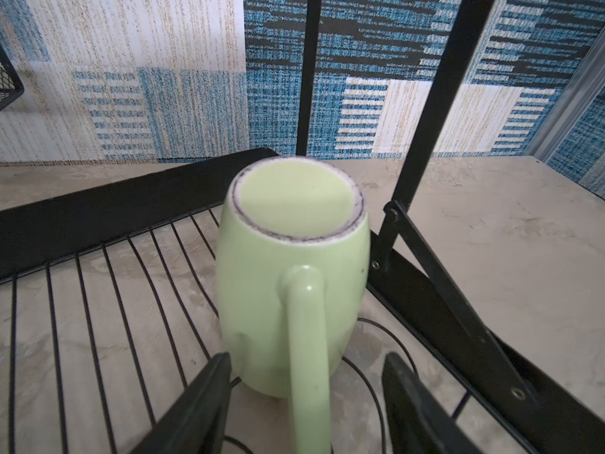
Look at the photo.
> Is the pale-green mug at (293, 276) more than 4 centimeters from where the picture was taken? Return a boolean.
True
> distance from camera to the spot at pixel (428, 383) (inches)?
The camera is 6.6 inches from the spot at pixel (428, 383).
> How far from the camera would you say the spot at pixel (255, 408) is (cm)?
Roughly 15.0 centimeters.
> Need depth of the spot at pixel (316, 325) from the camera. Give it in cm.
Somewhere near 8.7 centimeters.
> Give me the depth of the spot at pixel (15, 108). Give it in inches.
12.0 inches or so.
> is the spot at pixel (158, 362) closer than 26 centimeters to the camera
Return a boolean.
True
